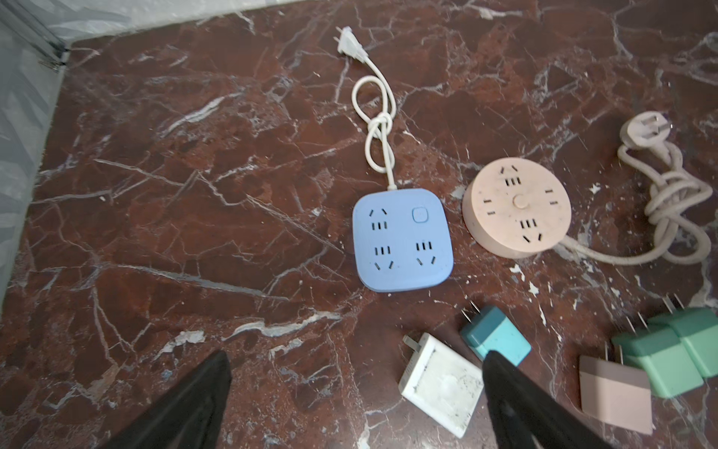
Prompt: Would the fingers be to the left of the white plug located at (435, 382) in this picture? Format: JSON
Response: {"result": true}

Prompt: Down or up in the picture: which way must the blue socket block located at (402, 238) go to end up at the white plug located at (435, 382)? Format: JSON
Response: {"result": "down"}

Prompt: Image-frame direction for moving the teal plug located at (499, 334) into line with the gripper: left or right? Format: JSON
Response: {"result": "left"}

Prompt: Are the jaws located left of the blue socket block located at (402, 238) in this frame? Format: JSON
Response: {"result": true}

